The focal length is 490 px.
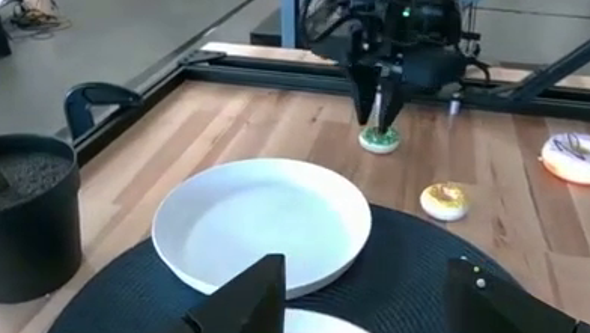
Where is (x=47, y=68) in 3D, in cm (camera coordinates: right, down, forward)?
(-151.9, -59.7, 315.0)

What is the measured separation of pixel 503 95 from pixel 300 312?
51.4 cm

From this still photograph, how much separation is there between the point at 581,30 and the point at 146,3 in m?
3.53

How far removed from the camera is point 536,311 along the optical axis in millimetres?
75

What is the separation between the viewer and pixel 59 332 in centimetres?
36.3

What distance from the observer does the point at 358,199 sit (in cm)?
46.0

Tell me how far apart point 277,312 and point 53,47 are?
386.3 centimetres

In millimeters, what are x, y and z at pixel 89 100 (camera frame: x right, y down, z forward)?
(-269, -86, 668)

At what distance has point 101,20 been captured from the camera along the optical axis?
13.208 feet

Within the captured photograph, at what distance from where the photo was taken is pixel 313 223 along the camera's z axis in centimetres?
46.3

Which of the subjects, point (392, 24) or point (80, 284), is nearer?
point (80, 284)

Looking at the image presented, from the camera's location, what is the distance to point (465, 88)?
2.375 feet

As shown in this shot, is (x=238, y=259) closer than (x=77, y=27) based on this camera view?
Yes

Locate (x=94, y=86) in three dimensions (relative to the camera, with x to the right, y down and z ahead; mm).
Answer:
(-261, -103, 665)

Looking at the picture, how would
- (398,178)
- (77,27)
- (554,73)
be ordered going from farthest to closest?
(77,27) → (554,73) → (398,178)

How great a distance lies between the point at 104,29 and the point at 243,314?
414.6cm

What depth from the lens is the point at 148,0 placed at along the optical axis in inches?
180.44

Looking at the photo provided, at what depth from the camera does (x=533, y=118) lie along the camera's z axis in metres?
0.68

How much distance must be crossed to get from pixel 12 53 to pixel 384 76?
11.621 ft

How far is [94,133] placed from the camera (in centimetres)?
61.4

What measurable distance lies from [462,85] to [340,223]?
0.39m

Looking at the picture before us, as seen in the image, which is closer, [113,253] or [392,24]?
[113,253]

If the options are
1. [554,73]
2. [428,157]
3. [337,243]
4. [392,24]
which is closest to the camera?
[337,243]
